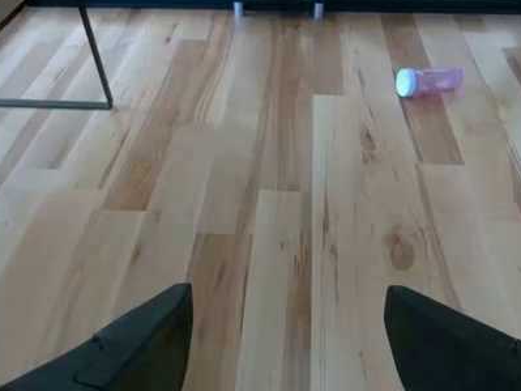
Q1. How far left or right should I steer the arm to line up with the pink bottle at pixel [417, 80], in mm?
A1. right: 146 mm

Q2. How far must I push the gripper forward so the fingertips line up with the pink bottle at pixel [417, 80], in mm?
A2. ~348 mm

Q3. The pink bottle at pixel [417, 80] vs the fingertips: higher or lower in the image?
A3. higher

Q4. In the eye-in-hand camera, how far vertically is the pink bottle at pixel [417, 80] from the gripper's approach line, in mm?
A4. up: 54 mm

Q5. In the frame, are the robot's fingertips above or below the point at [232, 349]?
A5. above

